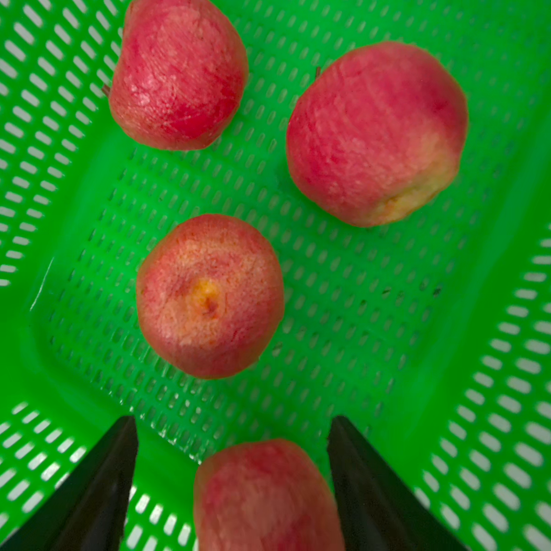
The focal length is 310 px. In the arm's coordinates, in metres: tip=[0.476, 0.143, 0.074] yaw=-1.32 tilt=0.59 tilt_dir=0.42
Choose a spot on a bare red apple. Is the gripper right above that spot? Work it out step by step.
Bare red apple: at (378, 127)
Going straight down, the gripper lands at: (246, 392)
Offset right in the image ≈ 0.043 m
Offset up in the image ≈ 0.089 m
Image right, in the arm's axes = (cos(yaw), sin(yaw)) = (cos(-1.32), sin(-1.32)) = (0.248, -0.969)
Image up, in the arm's axes = (-sin(yaw), cos(yaw)) = (0.969, 0.248)
Move = offset right × image right + offset up × image up = 0.043 × (0.248, -0.969) + 0.089 × (0.969, 0.248) = (0.097, -0.020) m
Target = tip + move = (0.476, 0.143) + (0.097, -0.020) = (0.573, 0.123) m
Length of the move = √(0.097² + (-0.020)²) = 0.099 m
Lined up (within 0.02 m)? 0.099 ≥ 0.02, so no
